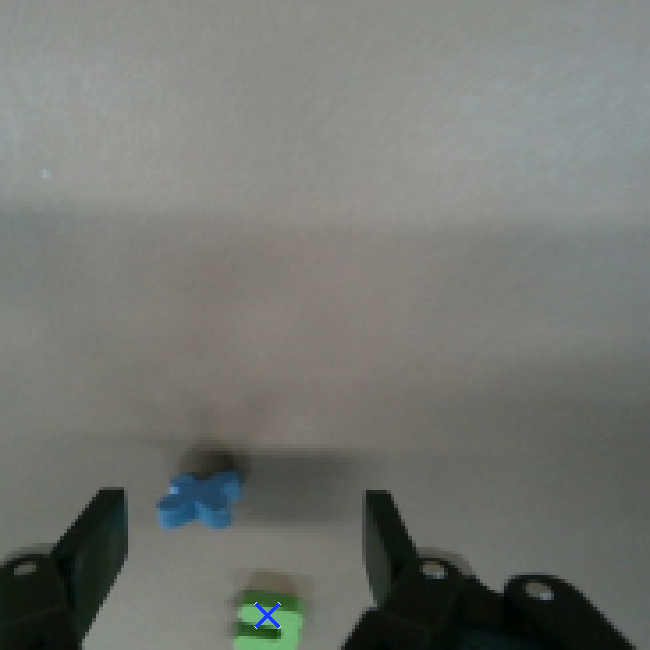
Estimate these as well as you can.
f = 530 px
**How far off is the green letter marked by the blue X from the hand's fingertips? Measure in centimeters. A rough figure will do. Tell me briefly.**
5 cm away.

